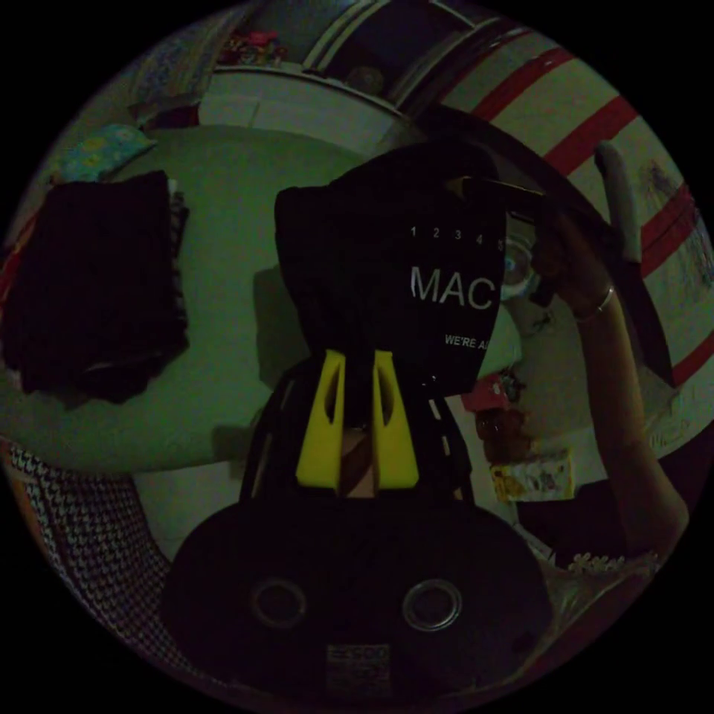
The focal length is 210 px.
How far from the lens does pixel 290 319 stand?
0.425m

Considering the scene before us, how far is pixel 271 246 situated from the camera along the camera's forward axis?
438 millimetres
